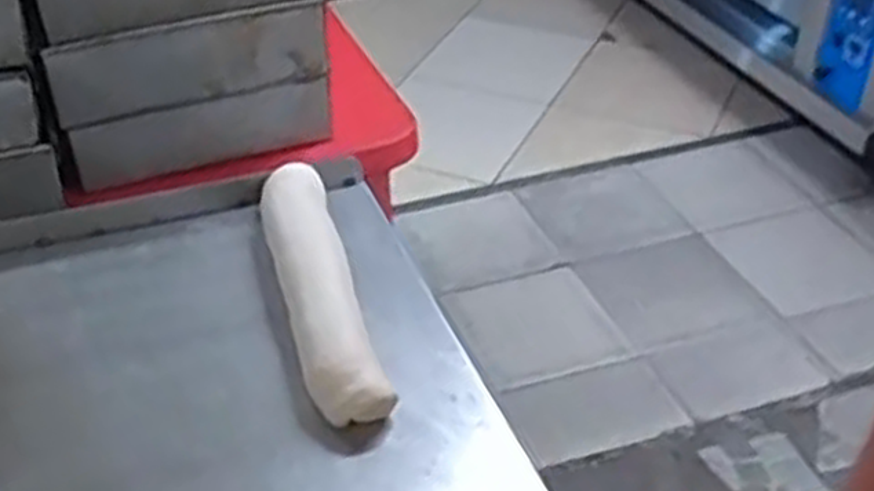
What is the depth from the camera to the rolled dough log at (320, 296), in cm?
79.3
